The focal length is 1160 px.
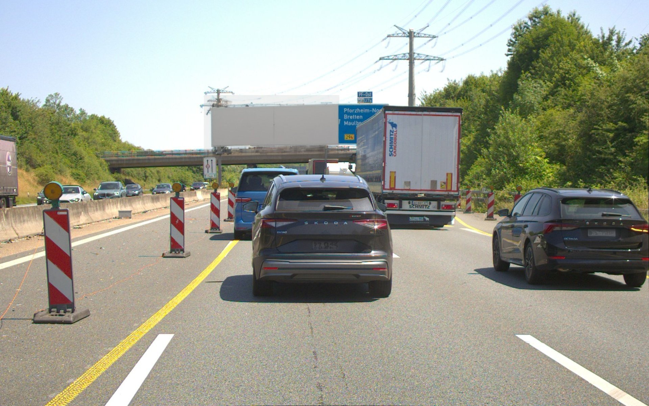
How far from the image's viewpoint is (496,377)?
9159mm

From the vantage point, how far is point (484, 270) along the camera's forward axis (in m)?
20.3

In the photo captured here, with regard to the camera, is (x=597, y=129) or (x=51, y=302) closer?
(x=51, y=302)

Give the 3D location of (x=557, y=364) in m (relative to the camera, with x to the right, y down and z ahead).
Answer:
(1.99, 1.39, 9.77)

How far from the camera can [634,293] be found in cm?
1647

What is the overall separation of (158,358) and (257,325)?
2395 mm

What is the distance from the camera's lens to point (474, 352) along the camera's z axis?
34.1ft

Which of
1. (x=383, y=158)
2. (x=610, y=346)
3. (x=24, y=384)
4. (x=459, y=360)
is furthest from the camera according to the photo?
(x=383, y=158)

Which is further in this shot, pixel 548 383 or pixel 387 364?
pixel 387 364

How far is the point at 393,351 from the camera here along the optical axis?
10569mm

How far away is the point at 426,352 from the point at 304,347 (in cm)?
111

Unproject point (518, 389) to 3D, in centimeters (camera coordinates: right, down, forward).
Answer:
(146, 141, 864)

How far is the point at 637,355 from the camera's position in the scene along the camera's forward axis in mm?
10476

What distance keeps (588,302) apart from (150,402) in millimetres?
8397

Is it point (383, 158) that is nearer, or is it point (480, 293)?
point (480, 293)

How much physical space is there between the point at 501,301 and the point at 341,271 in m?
2.35

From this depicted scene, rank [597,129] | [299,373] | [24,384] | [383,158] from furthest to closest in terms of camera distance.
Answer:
[597,129] → [383,158] → [299,373] → [24,384]

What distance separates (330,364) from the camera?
9716 mm

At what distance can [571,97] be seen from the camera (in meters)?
77.0

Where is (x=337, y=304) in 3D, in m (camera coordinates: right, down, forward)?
(0.19, 1.31, 14.44)

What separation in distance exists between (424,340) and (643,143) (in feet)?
145

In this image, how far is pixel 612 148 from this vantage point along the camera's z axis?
55.5 meters

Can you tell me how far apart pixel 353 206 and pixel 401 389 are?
5.85m
